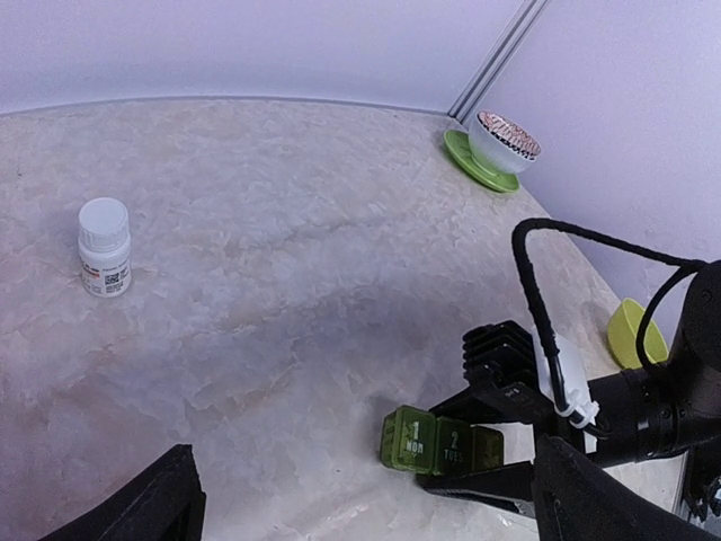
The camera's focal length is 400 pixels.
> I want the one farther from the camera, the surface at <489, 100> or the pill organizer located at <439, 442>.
The surface at <489, 100> is farther.
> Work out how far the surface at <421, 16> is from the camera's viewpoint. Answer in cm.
Its depth is about 52.1 cm.
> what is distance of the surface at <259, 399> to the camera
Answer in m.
The surface at <259, 399> sits about 0.224 m away.
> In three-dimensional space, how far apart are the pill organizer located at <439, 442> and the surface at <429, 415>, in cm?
~1.9 cm
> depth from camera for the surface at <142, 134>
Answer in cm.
The surface at <142, 134> sits about 31.7 cm away.
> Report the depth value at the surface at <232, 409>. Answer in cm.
Close to 21.2 cm.
